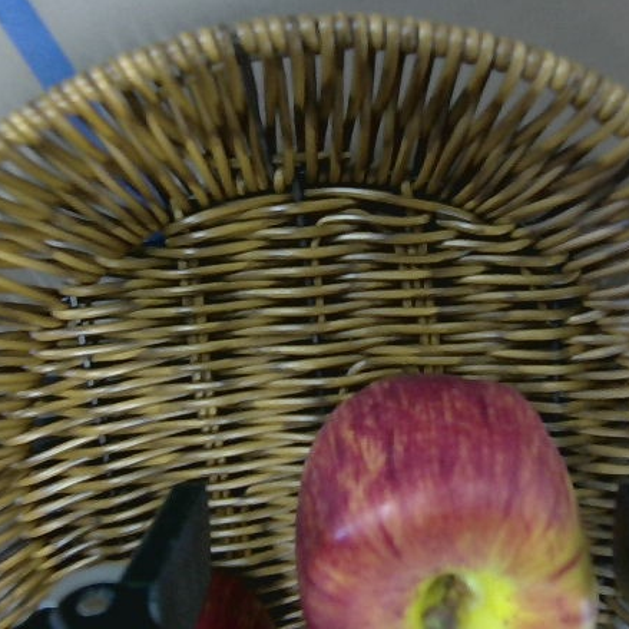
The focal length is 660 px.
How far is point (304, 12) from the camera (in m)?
0.16
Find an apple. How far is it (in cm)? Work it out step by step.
Pixel: (439, 492)
Edge pixels: (300, 502), (576, 502)
Size in pixels = 576 − 300 = 276 px
True size ≈ 5.0 cm
Depth = focal length × true size ÷ size in pixels = 660 × 5.0 ÷ 276 = 12.0 cm
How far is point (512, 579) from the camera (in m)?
0.11
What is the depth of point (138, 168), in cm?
15.6
